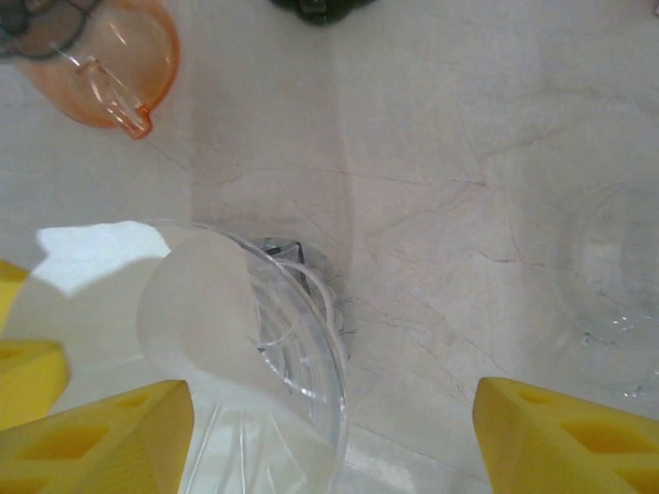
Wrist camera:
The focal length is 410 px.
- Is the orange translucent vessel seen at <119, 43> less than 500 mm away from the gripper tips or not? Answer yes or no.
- yes
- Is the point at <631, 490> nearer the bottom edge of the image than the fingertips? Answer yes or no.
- yes
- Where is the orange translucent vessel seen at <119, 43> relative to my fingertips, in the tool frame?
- left by 155 mm; up by 78 mm; forward by 267 mm
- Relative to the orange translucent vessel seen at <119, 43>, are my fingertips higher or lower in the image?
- lower
